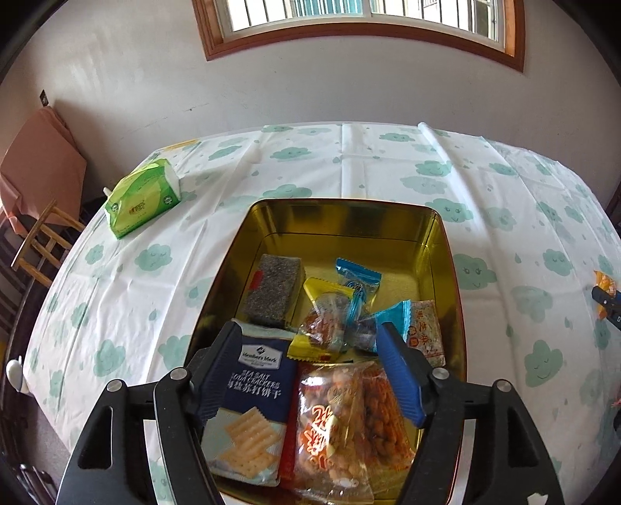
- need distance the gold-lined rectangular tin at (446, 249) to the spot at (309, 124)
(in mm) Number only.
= 425
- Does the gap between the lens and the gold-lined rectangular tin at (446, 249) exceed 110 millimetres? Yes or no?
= yes
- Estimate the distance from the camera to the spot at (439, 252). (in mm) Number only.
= 182
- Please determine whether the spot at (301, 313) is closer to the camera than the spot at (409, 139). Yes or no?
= yes
